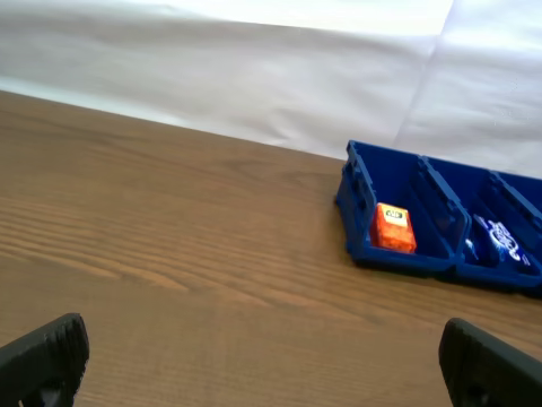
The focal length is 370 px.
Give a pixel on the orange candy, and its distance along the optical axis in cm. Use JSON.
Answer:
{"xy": [393, 226], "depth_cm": 38.9}

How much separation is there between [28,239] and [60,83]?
36.8cm

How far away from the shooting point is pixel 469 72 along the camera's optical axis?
1.774 feet

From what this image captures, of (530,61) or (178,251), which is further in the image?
(530,61)

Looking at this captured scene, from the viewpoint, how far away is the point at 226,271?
0.35 metres

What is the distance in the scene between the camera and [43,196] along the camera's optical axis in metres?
0.38

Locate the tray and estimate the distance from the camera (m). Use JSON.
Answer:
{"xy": [357, 215], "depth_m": 0.400}

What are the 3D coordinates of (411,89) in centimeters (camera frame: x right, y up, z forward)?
(20.9, 16.9, 55.3)

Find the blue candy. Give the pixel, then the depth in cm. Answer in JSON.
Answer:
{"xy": [496, 240], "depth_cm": 39.9}

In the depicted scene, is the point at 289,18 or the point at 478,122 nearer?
the point at 289,18

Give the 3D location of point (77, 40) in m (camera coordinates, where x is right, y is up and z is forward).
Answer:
(-0.300, 0.253, 0.552)

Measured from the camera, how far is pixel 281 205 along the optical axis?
469 mm

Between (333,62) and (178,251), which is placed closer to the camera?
(178,251)

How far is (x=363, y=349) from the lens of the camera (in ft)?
1.00

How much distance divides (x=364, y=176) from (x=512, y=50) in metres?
0.33

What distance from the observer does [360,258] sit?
0.38 m

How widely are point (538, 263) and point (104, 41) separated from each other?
638 millimetres

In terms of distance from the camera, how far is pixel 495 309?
38.3cm

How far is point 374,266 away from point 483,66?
0.35 metres

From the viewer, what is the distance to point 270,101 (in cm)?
57.4
